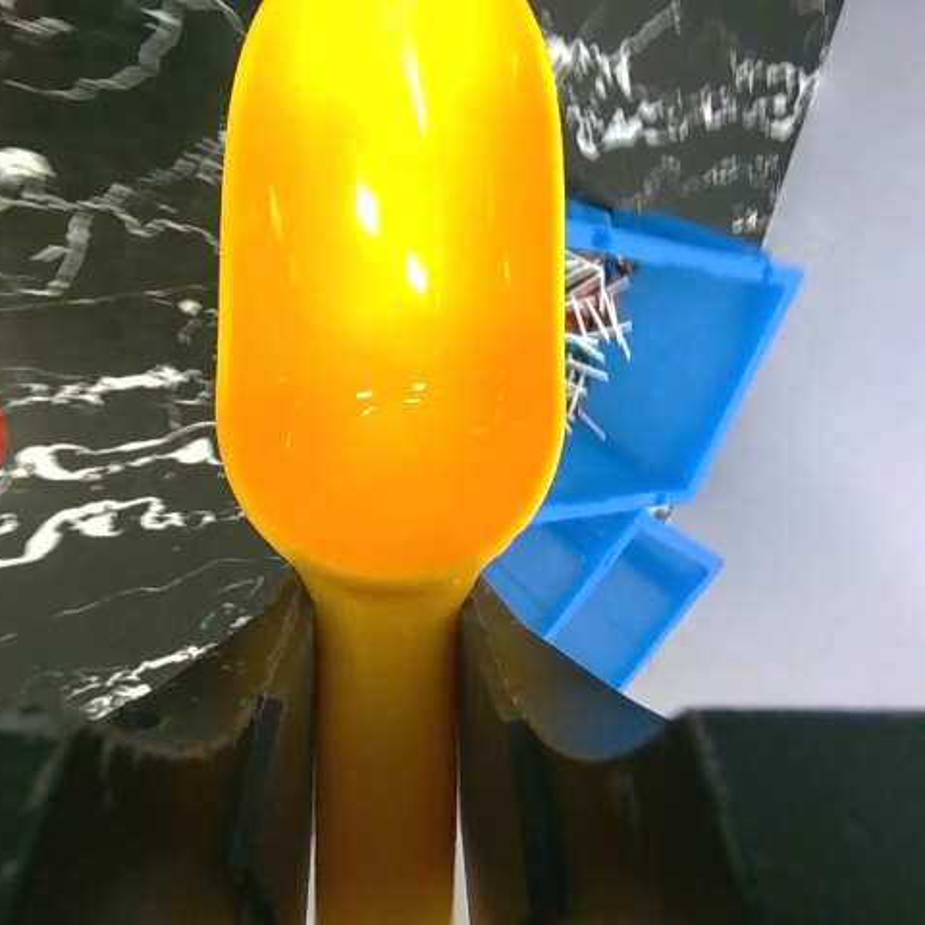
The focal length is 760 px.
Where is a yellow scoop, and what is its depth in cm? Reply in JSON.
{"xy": [390, 357], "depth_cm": 11.2}
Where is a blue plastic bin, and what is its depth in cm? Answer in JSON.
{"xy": [706, 299], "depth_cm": 44.7}
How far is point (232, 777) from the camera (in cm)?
6.6
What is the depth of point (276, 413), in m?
0.116
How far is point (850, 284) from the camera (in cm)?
52.5
